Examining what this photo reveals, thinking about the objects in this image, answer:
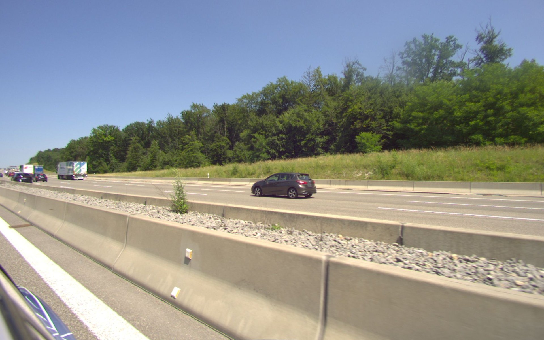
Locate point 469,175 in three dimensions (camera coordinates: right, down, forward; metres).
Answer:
(15.96, 0.52, 22.40)

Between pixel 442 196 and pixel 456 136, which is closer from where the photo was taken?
pixel 442 196

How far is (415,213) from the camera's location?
1003cm

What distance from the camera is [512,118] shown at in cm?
2859

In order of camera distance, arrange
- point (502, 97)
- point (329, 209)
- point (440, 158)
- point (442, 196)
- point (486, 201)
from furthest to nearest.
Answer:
point (502, 97), point (440, 158), point (442, 196), point (486, 201), point (329, 209)

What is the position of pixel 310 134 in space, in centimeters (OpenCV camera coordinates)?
(745, -587, 4944)

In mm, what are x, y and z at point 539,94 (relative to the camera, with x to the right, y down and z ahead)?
(26954, -7209, 28085)

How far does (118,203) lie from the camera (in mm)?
8642

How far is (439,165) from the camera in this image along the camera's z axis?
23614mm

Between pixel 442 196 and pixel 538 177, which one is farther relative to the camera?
pixel 538 177

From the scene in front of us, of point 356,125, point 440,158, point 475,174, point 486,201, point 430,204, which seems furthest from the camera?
point 356,125

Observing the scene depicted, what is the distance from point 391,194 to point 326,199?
6.74 m

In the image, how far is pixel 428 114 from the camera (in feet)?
112

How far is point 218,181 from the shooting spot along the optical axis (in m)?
36.9

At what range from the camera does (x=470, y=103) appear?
97.4 feet

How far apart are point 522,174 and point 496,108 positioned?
12044mm

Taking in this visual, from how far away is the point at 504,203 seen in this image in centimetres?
1297

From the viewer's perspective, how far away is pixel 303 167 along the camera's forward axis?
1368 inches

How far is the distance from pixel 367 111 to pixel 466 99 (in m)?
12.5

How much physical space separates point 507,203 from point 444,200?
251cm

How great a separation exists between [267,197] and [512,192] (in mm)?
15156

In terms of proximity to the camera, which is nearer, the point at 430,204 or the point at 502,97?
the point at 430,204

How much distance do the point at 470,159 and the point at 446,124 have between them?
10.1 metres
